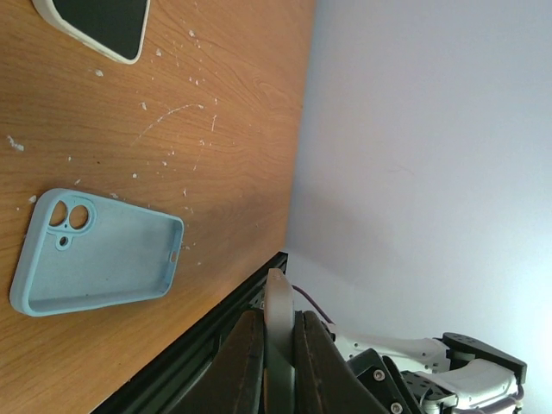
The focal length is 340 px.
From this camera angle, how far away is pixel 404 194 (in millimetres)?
770

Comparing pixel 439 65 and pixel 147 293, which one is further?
pixel 439 65

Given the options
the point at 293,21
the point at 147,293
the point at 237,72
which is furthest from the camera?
the point at 293,21

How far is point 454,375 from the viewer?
1.403ft

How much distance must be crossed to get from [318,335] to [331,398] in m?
0.02

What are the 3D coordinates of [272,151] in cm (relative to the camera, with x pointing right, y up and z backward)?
(-0.1, 10.3, -61.5)

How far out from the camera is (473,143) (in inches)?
28.39

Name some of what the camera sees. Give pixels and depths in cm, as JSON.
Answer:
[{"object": "light blue phone case", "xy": [96, 250], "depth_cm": 23.8}]

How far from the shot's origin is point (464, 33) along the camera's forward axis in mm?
709

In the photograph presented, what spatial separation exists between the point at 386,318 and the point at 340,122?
48.3cm

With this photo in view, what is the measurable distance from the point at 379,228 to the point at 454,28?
1.511ft

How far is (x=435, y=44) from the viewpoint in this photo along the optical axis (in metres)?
0.73

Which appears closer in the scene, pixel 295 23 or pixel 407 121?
pixel 295 23

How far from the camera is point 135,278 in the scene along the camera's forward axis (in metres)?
0.28

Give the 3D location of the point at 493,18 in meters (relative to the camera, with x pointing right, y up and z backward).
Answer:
(0.457, 0.393, -0.692)

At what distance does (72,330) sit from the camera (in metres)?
0.23

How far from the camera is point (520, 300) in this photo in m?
0.72

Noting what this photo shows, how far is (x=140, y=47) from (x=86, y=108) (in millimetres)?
59
